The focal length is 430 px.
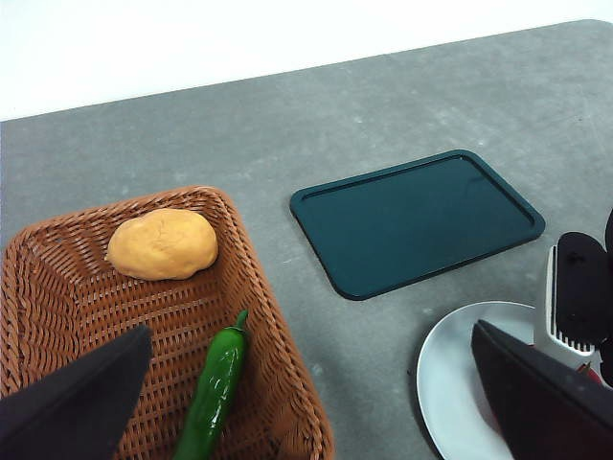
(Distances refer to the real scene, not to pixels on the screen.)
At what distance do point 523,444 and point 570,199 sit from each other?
0.550 metres

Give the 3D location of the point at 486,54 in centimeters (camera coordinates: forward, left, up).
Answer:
(84.3, -33.2, 34.0)

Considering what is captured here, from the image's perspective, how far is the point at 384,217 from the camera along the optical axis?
517 millimetres

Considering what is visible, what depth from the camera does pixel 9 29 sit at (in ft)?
1.765

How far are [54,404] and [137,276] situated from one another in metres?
0.333

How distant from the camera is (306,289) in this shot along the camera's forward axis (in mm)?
444

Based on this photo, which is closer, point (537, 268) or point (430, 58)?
point (537, 268)

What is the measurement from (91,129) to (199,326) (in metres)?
0.375

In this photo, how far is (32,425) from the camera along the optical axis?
0.255ft

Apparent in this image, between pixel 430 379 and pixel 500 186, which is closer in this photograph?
pixel 430 379

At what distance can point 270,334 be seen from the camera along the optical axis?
0.338 meters

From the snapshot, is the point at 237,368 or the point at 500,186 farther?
the point at 500,186

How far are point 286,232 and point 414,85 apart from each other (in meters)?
0.406

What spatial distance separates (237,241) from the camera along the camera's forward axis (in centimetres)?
39.8

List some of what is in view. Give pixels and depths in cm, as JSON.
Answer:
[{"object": "green pepper", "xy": [216, 388], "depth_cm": 32.7}, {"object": "orange rounded fruit", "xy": [162, 242], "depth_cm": 38.4}, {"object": "basket", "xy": [278, 316], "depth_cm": 34.7}]

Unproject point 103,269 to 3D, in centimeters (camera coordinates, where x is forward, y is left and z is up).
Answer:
(43.3, 20.8, -3.9)

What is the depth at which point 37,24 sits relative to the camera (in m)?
0.548

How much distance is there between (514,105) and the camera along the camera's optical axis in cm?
71.6
